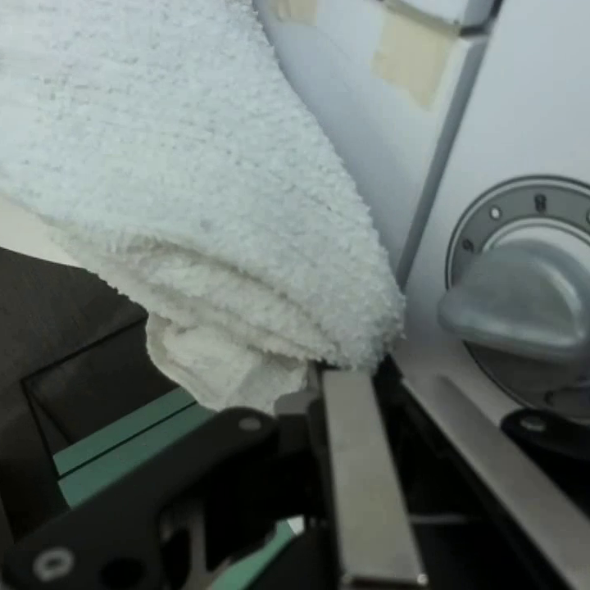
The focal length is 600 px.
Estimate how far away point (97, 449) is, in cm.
149.3
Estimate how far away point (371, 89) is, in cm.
15.9
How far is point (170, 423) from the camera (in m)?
1.541
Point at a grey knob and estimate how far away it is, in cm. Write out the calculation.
Position in the image: (524, 301)
Edges: (475, 259), (589, 371)
Size in pixels = sqrt((589 - 475)^2 + (371 - 259)^2) = 160 px
Actual size: about 3.5 cm
Depth = focal length * actual size / size in pixels = 600 * 3.5 / 160 = 13.1 cm
